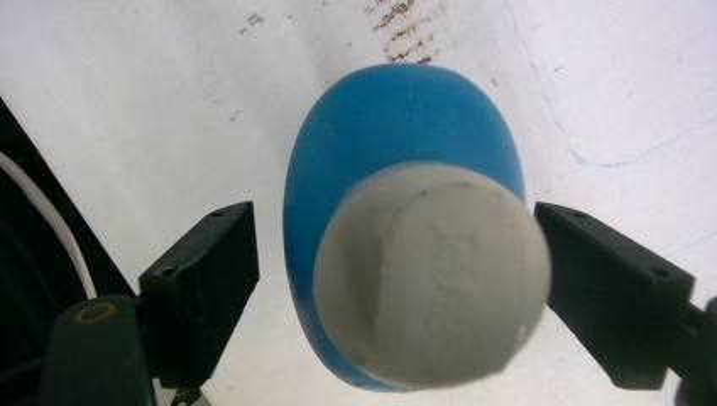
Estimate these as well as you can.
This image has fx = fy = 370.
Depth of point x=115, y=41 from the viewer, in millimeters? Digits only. 221
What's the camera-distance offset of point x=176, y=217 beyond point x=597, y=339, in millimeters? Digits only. 163
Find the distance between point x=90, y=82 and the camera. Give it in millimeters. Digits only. 226
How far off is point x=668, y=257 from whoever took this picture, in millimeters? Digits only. 246
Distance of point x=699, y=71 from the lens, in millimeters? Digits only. 224
